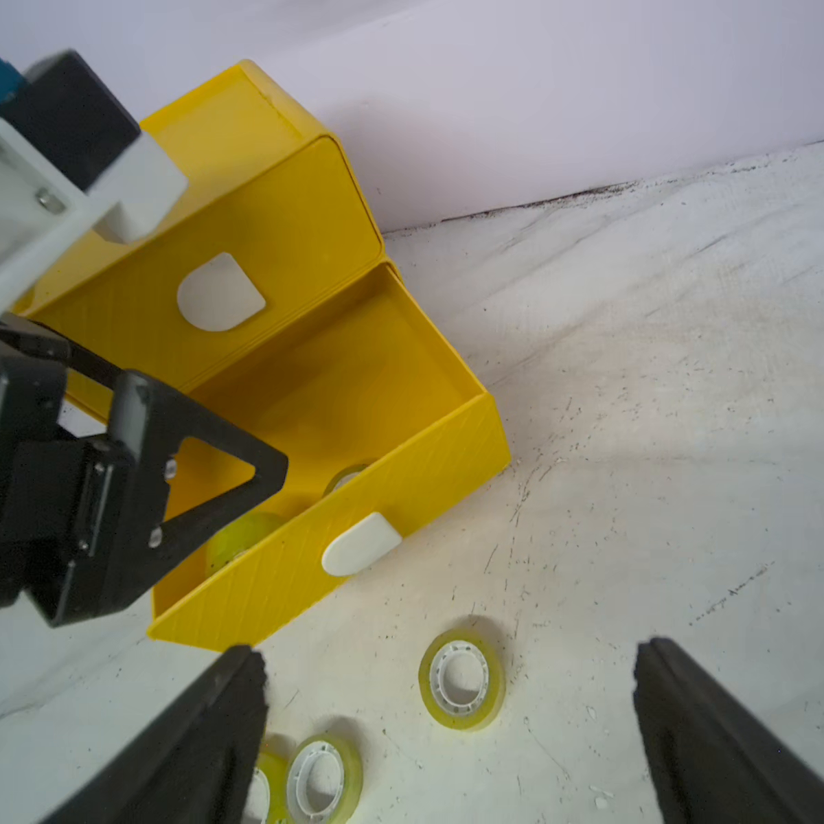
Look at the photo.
Input: In the tool frame, what's the up-or-down component of the offset to the yellow-green tape roll @ (463, 708) from the tool axis, in mm? Answer in JSON. Count down as positive.
Output: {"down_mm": 174}
Input: How far must the jaws travel forward to reach the level of the matt yellow plastic drawer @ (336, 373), in mm? Answer in JSON.
Output: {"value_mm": 250}
Input: Check: the matt yellow plastic drawer lies to the left of the end effector? Answer in JSON.
Output: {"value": true}
Input: My fingers vs the yellow-green tape roll @ (463, 708): how far apart, left to right, in mm? Answer in JSON. Count right as positive.
Output: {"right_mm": 10}
Input: From the camera, how far is the yellow-green tape roll @ (463, 708), in mm? Answer in JSON.
Output: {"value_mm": 262}
